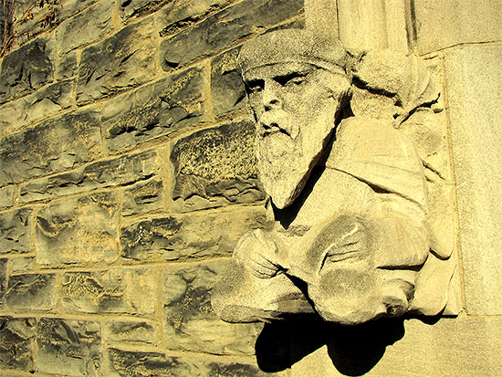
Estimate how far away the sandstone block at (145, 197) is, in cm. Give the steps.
Endpoints: (122, 200), (163, 200)
Physical span ≈ 21.7 cm
Span in pixels = 163 − 122 = 41 px
Focal length ≈ 490 px
Depth = focal length × physical span ÷ span in pixels = 490 × 21.7 ÷ 41 = 259.3 cm
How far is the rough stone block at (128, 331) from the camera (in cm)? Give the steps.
Endpoints: (107, 329), (155, 333)
Physical span ≈ 24.3 cm
Span in pixels = √((155 − 107)² + (333 − 329)²) = 48 px
Depth = focal length × physical span ÷ span in pixels = 490 × 24.3 ÷ 48 = 248.1 cm
